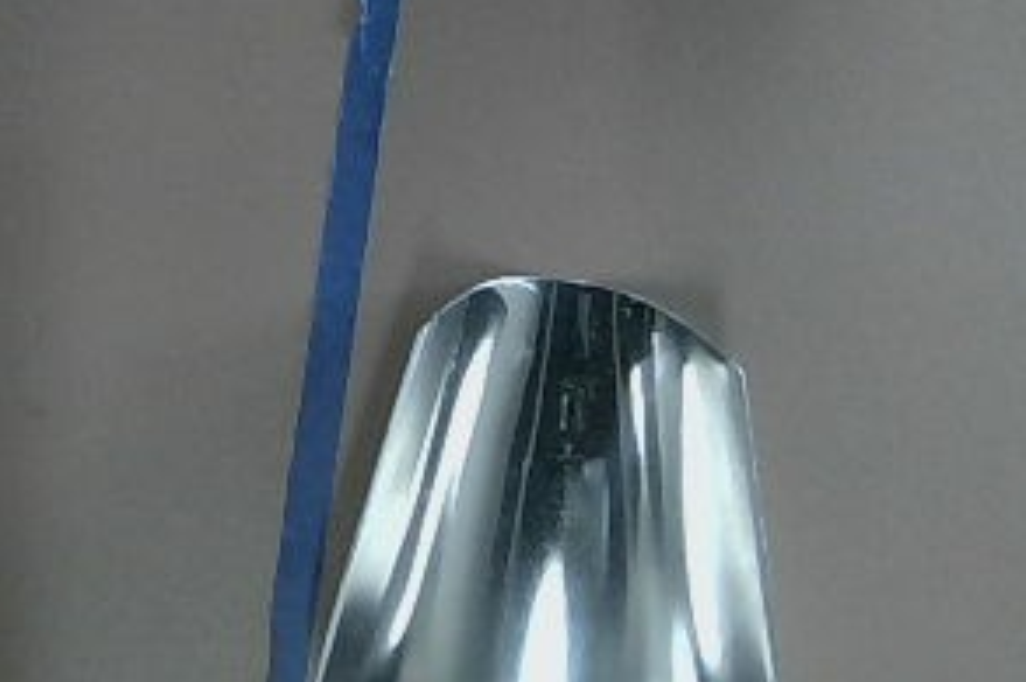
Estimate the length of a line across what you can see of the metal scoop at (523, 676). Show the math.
Actual size: about 9.9 cm
Edges: (313, 676), (775, 676)
Size in pixels = 775 - 313 = 462 px
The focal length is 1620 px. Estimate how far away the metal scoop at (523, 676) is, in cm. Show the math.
Depth = focal length * actual size / size in pixels = 1620 * 9.9 / 462 = 34.7 cm
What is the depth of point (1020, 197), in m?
0.366
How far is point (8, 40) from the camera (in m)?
0.353
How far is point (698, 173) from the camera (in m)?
0.362
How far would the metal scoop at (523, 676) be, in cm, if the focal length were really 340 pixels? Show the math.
Depth = focal length * actual size / size in pixels = 340 * 9.9 / 462 = 7.3 cm
